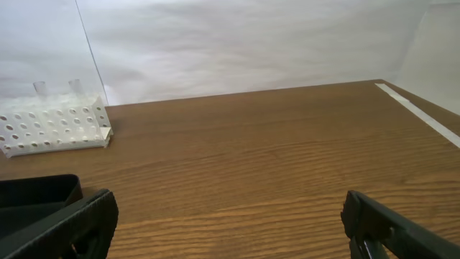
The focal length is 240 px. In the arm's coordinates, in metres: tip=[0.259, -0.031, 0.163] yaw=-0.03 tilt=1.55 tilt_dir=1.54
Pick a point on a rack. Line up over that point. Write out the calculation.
Rack: pixel (54, 126)
Where the gripper would land: below the image
Offset right in the image ≈ -0.322 m
Offset up in the image ≈ 0.291 m
Image right, in the arm's axes = (cos(yaw), sin(yaw)) = (cos(-0.03), sin(-0.03)) = (1.000, -0.030)
Image up, in the arm's axes = (-sin(yaw), cos(yaw)) = (0.030, 1.000)
Move = offset right · image right + offset up · image up = -0.322 · (1.000, -0.030) + 0.291 · (0.030, 1.000) = (-0.313, 0.301) m
New position = tip + move = (0.259, -0.031) + (-0.313, 0.301) = (-0.054, 0.270) m
Length of the move = √((-0.313)² + 0.301²) = 0.434 m
Already lined up (within 0.02 m)? 0.434 ≥ 0.02, so no
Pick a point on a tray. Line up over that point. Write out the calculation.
Tray: pixel (39, 185)
Where the gripper would land: below the image
Offset right in the image ≈ -0.263 m
Offset up in the image ≈ 0.162 m
Image right, in the arm's axes = (cos(yaw), sin(yaw)) = (cos(-0.03), sin(-0.03)) = (1.000, -0.030)
Image up, in the arm's axes = (-sin(yaw), cos(yaw)) = (0.030, 1.000)
Move = offset right · image right + offset up · image up = -0.263 · (1.000, -0.030) + 0.162 · (0.030, 1.000) = (-0.258, 0.170) m
New position = tip + move = (0.259, -0.031) + (-0.258, 0.170) = (0.001, 0.139) m
Length of the move = √((-0.258)² + 0.170²) = 0.309 m
Already lined up (within 0.02 m)? 0.309 ≥ 0.02, so no
